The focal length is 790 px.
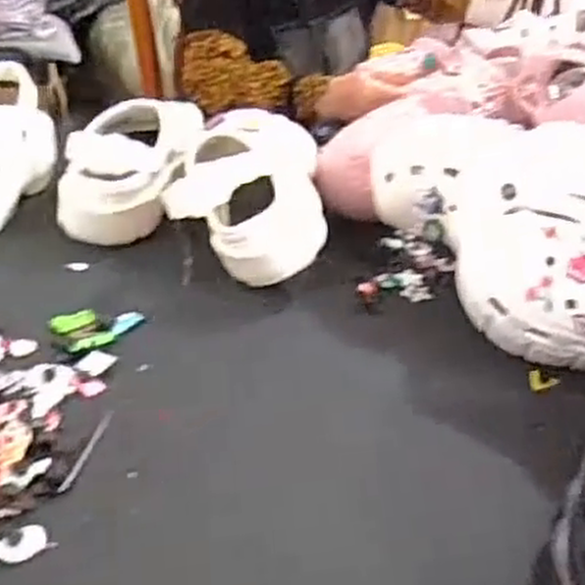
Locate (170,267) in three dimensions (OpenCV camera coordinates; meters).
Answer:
(-0.114, -0.024, 0.748)

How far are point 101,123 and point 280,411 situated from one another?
0.39m

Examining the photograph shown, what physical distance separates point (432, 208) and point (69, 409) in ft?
1.19

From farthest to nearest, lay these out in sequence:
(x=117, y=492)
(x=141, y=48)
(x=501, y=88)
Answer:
(x=141, y=48)
(x=501, y=88)
(x=117, y=492)

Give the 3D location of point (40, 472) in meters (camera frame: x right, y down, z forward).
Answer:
(-0.159, 0.114, 0.519)

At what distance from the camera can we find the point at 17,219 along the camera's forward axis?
79.0 cm

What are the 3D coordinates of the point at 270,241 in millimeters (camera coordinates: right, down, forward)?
(-19, -45, 691)

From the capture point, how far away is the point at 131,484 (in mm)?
532

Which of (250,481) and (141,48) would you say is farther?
(141,48)

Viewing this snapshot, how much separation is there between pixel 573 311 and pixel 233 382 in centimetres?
27.0

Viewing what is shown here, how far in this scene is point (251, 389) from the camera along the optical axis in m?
0.62

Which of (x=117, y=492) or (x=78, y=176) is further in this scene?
(x=78, y=176)

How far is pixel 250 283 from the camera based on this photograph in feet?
2.33

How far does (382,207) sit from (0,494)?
16.85 inches

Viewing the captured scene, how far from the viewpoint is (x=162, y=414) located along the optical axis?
584 mm

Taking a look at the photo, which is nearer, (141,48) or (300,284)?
(300,284)

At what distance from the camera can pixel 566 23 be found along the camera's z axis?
1354mm

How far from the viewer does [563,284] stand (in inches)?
23.68

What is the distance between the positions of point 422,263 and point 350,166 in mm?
125

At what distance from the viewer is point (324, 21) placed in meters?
1.30

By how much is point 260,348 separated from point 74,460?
0.590ft

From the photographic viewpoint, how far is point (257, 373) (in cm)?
63.6

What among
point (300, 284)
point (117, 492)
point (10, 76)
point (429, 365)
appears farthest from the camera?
point (10, 76)
